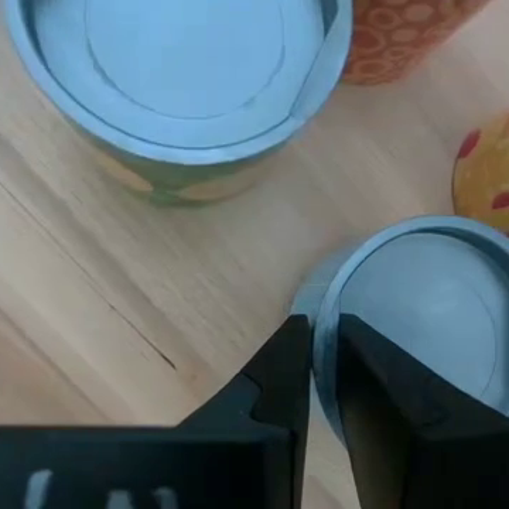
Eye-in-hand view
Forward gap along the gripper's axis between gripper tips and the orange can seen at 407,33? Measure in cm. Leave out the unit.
6.5
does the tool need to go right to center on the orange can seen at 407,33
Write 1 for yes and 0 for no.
1
